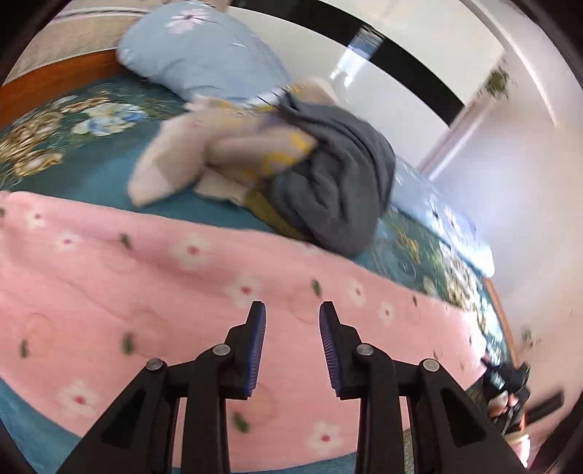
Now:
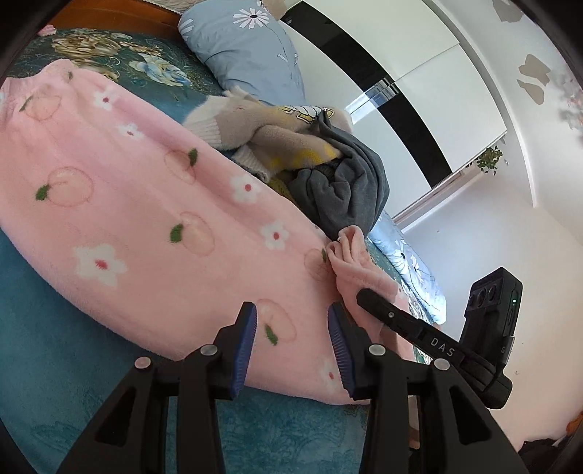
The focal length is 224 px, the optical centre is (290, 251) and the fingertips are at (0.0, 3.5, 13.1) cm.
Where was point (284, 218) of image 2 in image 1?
[251, 264]
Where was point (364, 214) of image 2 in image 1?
[363, 211]
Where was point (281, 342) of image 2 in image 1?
[256, 427]
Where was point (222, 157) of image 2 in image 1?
[160, 222]
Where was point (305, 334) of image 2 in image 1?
[290, 403]
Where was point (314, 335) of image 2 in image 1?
[302, 401]
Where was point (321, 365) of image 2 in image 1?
[310, 434]
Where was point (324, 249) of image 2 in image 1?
[316, 280]
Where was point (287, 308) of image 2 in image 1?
[266, 380]
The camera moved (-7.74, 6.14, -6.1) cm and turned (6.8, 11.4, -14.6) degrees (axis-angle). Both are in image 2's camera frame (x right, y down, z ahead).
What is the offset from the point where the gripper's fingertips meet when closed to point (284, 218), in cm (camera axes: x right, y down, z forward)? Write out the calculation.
Same point in image 1: (251, 264)
Lens distortion: small
With the camera's turn undone = (251, 264) rotated by (-6.8, -11.4, 14.6) degrees = (197, 275)
Parallax in x = 197 - 284 = -87 px
Pixels from centre = 197 - 290 = -93 px
Depth = (focal length × move right - pixels from centre × move ahead) / parallax = (224 × (-7.74) - (-93) × (-6.1)) / (-87) = (-1733.76 - 567.3) / (-87) = -2301.06 / (-87) = 26.4 cm
Right of the camera = (x - centre x) × depth / focal length = (284 - 290) × 26.4 / 224 = -0.7 cm
Down from the camera = (y - centre y) × depth / focal length = (218 - 251) × 26.4 / 224 = -3.9 cm
Offset = (right, down, depth) - fingertips = (-0.7, -3.9, 26.4) - (0.0, 3.5, 13.1) = (-0.7, -7.4, 13.3) cm
Between the fingers? no
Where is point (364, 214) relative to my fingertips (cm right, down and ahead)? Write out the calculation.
Same point in image 1: (363, 211)
Lens distortion: small
With the camera's turn undone = (363, 211) rotated by (-6.8, -11.4, 14.6) degrees = (320, 252)
Parallax in x = 320 - 364 = -44 px
Pixels from centre = 320 - 290 = 30 px
Depth = (focal length × move right - pixels from centre × move ahead) / parallax = (224 × (-7.74) - 30 × (-6.1)) / (-44) = (-1733.76 - (-183)) / (-44) = -1550.76 / (-44) = 35.2 cm
Right of the camera ≈ 12.2 cm
Down from the camera ≈ -6.0 cm
Offset = (right, down, depth) - fingertips = (12.2, -6.0, 35.2) - (0.0, 3.5, 13.1) = (12.2, -9.5, 22.1) cm
Between the fingers? no
